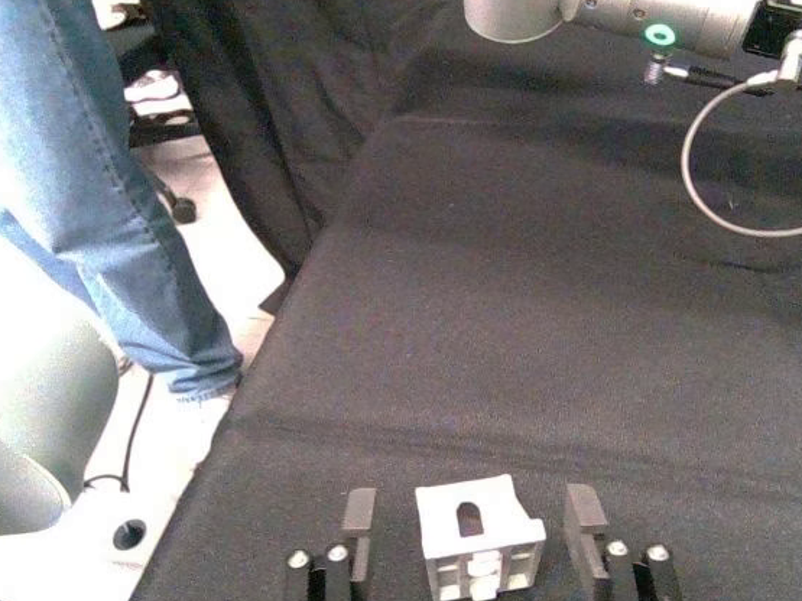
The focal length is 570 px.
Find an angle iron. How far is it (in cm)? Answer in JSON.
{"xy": [474, 538], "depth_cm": 16.1}
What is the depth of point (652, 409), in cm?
23.6
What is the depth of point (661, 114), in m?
0.407
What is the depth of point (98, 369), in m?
0.298
